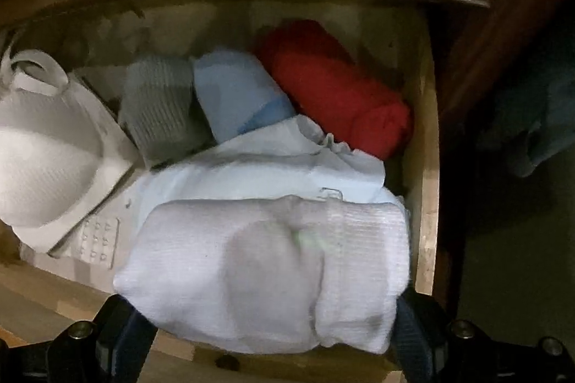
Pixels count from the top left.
**Please tell me the depth of the red roll at x=339, y=85 as seen from the camera. [cm]**
~20.8 cm

**Would you say the light blue roll at x=235, y=96 is wider than 2 cm? Return a boolean.**
true

**the grey roll at x=158, y=112 or the open wooden drawer nearer to camera**
the open wooden drawer

**Judging from the image, how far is the white bra at x=37, y=173 from the white folded garment at x=273, y=167, in cm?**
~19.1 cm

**I'd like the distance from the camera to the white bra. [cm]**
~22.5 cm

